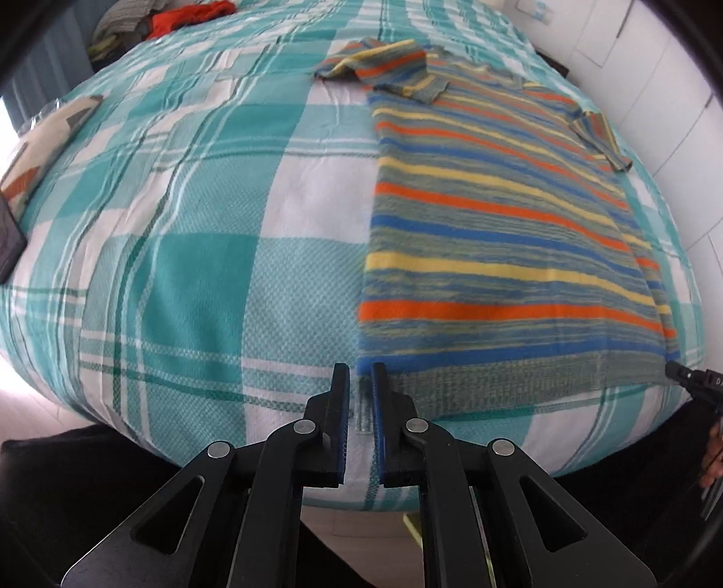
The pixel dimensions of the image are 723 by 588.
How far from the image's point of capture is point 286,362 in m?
0.136

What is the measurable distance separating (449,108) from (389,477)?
0.307 meters

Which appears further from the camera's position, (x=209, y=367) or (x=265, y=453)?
(x=209, y=367)

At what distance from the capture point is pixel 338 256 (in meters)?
0.153

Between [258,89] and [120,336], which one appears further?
[258,89]

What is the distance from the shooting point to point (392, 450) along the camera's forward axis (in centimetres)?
7.4

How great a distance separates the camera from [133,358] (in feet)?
0.417

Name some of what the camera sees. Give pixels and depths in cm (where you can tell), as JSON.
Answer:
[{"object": "short sleeve", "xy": [383, 68], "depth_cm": 21.7}, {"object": "striped knit sweater", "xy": [497, 217], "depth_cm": 17.6}, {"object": "orange-red cloth", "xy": [189, 13]}]

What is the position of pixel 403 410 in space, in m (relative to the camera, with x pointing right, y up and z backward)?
(0.016, -0.040, -0.094)

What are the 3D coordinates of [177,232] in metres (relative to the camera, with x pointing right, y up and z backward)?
(-0.123, 0.046, -0.157)

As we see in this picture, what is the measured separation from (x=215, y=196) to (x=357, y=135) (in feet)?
0.395

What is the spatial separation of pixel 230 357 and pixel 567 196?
12.19 inches

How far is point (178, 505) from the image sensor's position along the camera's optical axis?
0.046 m

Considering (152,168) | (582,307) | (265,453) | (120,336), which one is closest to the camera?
(265,453)

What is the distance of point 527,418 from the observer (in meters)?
0.132

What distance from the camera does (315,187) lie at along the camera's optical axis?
17.6 centimetres

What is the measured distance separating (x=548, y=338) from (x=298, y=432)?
15.7cm

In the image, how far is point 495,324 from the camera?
0.146 meters
